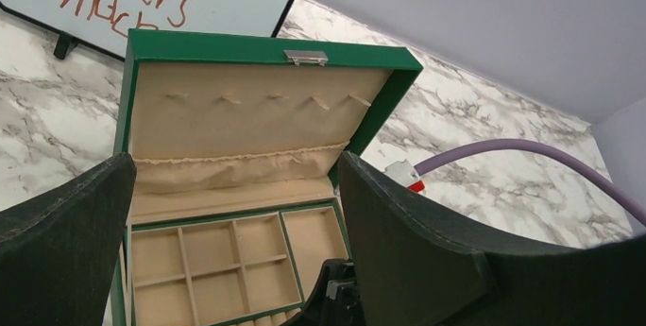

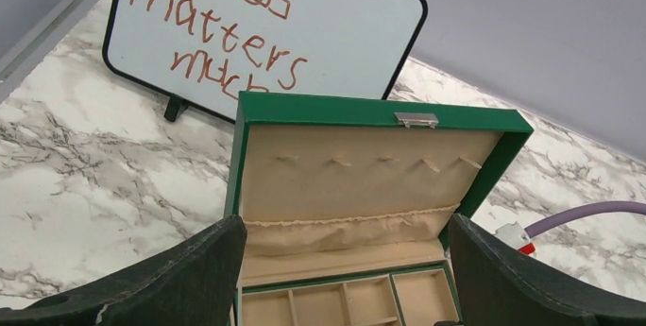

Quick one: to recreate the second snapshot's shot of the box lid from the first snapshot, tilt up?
Yes

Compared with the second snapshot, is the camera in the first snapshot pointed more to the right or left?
Right

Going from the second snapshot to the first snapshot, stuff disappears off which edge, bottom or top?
Top

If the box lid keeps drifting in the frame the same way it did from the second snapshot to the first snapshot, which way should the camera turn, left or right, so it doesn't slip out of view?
Left

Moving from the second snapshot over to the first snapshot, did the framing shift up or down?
Down

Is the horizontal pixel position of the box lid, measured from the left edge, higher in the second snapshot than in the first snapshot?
Yes

